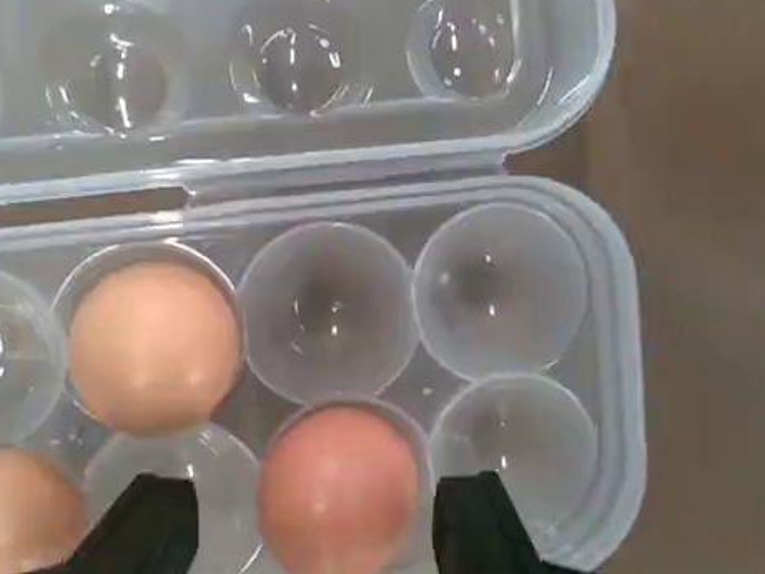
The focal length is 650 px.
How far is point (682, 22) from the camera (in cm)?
19.3
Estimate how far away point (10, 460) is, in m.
0.162
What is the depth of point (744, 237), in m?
0.206
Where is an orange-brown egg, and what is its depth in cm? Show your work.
Location: (153, 341)
Endpoints: (154, 262), (154, 435)
Size in pixels = 435 - 262 = 173 px
True size ~ 4.2 cm
Distance = focal length * true size / size in pixels = 650 * 4.2 / 173 = 15.8 cm
